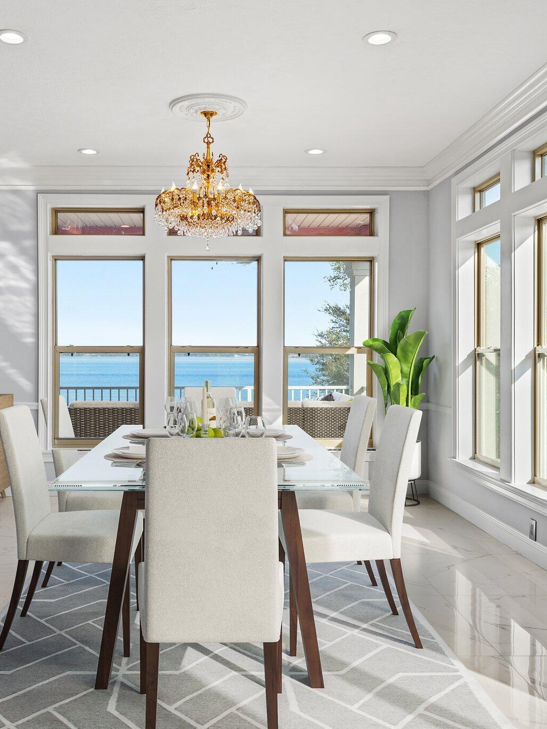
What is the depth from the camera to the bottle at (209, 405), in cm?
388.5
